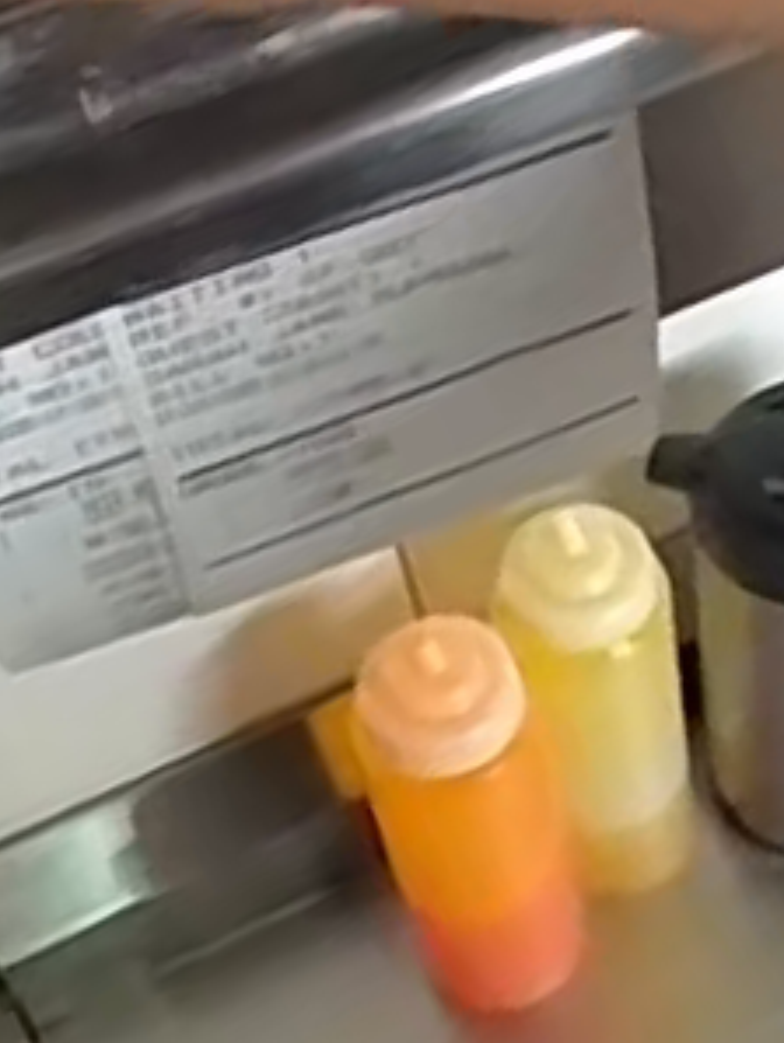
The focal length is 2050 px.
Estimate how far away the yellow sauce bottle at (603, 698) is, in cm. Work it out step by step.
Endpoints: (543, 509), (675, 874)
Physical span ≈ 18.1 cm
Apparent span = sqrt((675 - 543)^2 + (874 - 509)^2) = 388 px
Depth = focal length * physical span / apparent span = 2050 * 18.1 / 388 = 95.6 cm
